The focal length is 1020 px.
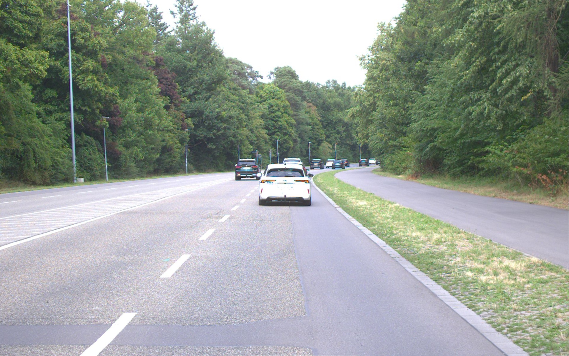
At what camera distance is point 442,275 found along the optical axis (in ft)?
44.9

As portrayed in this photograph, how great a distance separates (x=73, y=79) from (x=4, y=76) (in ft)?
83.4

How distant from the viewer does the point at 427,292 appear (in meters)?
12.0

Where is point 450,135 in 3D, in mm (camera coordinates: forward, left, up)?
(49990, -8280, 1888)

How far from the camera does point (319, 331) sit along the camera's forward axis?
9.27 meters

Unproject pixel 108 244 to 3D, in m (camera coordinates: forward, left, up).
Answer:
(18.29, 3.14, -1.24)

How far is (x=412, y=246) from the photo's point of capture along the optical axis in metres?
18.0

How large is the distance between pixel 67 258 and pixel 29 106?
2055 inches

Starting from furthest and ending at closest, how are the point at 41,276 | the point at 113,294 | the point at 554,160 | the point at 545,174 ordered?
the point at 545,174
the point at 554,160
the point at 41,276
the point at 113,294

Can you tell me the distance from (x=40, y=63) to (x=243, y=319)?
161ft

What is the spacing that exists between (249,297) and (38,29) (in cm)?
4844

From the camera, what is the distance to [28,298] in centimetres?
1126

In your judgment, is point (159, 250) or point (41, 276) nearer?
point (41, 276)

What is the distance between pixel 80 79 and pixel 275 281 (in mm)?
66932

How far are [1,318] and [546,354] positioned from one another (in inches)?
202

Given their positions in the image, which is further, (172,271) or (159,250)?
(159,250)

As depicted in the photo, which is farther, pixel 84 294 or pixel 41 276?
pixel 41 276

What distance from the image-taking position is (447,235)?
64.2ft

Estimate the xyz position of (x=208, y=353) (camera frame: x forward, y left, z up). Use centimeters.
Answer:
(813, 60, -142)

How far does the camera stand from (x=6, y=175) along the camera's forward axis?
6321cm

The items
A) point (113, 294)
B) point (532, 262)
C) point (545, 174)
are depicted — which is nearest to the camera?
point (113, 294)

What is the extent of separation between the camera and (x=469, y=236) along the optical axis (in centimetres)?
1941

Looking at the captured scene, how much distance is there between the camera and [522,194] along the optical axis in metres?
36.3
